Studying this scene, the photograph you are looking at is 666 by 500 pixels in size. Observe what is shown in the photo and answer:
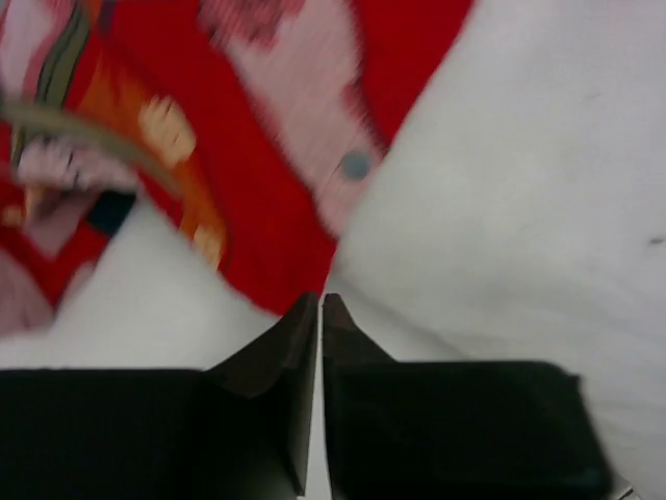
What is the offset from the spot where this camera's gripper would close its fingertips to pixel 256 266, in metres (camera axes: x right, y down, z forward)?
(-0.057, -0.004, 0.184)

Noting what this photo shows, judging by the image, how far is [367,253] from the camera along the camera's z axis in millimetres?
356

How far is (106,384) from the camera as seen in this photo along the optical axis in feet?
0.112

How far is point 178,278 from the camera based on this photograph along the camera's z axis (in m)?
0.385

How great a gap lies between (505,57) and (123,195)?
35.8 centimetres

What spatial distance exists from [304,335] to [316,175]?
249 millimetres

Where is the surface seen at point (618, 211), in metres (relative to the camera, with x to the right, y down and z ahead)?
(0.246, -0.034, 0.348)

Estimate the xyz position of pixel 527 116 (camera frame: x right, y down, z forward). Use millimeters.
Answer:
(166, -116, 348)

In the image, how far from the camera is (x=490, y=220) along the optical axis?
357 millimetres

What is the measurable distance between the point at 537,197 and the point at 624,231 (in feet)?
0.271

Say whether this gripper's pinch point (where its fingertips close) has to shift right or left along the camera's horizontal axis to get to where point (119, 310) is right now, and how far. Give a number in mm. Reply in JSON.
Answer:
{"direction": "left", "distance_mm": 200}

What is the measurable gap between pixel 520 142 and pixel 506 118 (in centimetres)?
2.4

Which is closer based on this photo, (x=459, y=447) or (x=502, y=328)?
(x=459, y=447)

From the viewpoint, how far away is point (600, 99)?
0.340m

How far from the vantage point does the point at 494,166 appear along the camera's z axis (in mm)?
354

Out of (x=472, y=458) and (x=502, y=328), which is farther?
(x=502, y=328)

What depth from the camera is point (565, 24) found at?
0.341 metres

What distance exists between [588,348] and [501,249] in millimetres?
124

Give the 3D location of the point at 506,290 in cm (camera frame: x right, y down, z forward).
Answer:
(15.7, 3.5, 36.9)

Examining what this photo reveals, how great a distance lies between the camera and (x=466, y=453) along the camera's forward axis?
0.030 m

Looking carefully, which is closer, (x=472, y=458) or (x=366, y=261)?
(x=472, y=458)

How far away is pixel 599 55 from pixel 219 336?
41.6 centimetres

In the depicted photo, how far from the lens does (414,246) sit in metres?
0.357

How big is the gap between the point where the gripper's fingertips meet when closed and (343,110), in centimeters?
22.4

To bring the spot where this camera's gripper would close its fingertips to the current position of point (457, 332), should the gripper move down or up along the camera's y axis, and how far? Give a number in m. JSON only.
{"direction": "down", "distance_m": 0.058}
